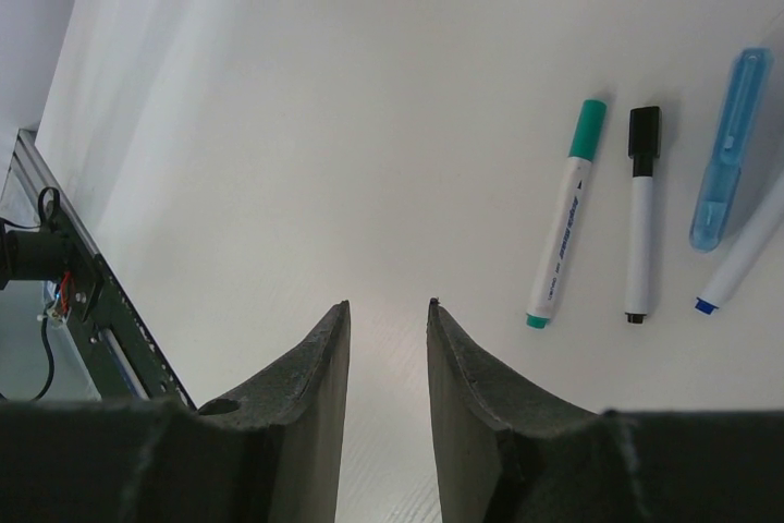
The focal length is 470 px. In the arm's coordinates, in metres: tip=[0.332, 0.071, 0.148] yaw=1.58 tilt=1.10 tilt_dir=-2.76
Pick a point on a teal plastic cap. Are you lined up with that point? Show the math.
Teal plastic cap: at (535, 321)
Where the gripper would land if lowered vertically: (527, 309)
Error right in the image ~ 0.003 m
Error up in the image ~ -0.007 m
Image right, in the arm's axes = (cos(yaw), sin(yaw)) = (cos(1.58), sin(1.58)) = (-0.009, 1.000)
Image up, in the arm's axes = (-sin(yaw), cos(yaw)) = (-1.000, -0.009)
Move = error right * image right + error up * image up = 0.003 * (-0.009, 1.000) + (-0.007) * (-1.000, -0.009) = (0.007, 0.003) m
Target = tip + move = (0.332, 0.071) + (0.007, 0.003) = (0.339, 0.074) m
Length of the move = sqrt(0.007**2 + 0.003**2) = 0.008 m
Lined up (within 0.02 m)? 0.008 < 0.02, so yes
